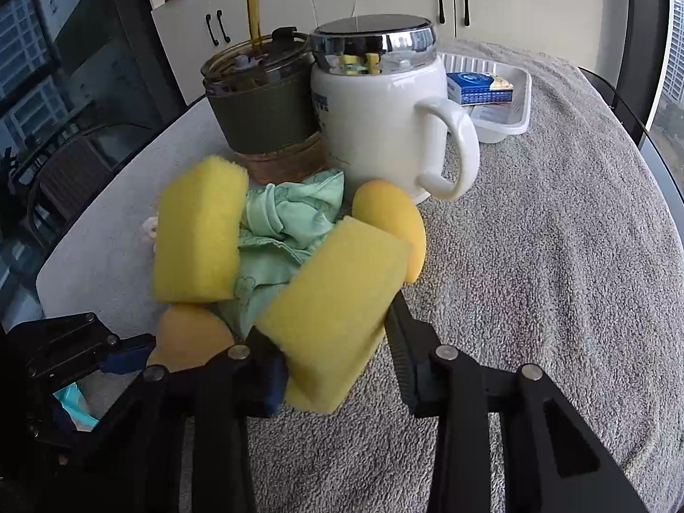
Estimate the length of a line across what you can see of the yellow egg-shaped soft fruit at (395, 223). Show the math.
True size ≈ 5.6 cm
Edges: (363, 184), (424, 260)
Size in the image = √((424 − 363)² + (260 − 184)²) = 97 px
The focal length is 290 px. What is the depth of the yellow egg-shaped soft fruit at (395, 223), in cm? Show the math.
Distance from the camera = focal length × true size ÷ size in the image = 290 × 5.6 ÷ 97 = 16.7 cm
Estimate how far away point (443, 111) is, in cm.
13.4
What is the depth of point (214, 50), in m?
0.879
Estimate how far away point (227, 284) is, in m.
0.130
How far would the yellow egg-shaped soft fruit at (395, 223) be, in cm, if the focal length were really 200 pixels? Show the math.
Distance from the camera = focal length × true size ÷ size in the image = 200 × 5.6 ÷ 97 = 11.5 cm
